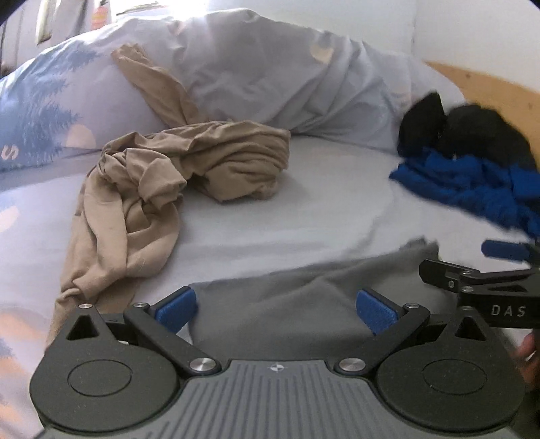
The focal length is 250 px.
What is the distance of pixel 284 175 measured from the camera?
36.0cm

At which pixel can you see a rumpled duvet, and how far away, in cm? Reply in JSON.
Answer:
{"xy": [270, 74], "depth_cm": 46.1}

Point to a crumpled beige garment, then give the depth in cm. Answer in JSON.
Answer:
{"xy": [162, 189], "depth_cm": 20.7}

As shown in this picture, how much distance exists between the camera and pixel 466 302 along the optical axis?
0.326 ft

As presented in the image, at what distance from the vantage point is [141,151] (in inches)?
8.79

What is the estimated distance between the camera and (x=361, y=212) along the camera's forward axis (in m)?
0.297

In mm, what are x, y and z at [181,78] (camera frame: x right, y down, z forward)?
(-179, -278, 373)

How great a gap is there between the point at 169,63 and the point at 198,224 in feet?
1.154

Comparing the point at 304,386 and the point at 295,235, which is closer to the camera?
the point at 304,386

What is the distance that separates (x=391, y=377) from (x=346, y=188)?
0.323 meters

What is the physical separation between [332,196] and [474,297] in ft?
0.799

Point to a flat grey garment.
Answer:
(304, 297)

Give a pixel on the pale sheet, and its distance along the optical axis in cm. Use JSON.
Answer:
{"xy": [321, 203], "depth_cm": 30.4}

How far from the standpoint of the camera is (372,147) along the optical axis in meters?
0.578

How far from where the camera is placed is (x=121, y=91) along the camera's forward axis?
1.094 ft

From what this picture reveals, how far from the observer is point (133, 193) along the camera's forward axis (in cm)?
21.4

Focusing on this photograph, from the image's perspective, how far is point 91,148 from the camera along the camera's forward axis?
365 millimetres

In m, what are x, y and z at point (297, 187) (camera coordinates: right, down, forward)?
(0.024, -0.058, 0.333)

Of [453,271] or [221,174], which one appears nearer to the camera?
[453,271]

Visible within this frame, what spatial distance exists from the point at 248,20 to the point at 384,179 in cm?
44.5

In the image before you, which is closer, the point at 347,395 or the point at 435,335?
the point at 347,395
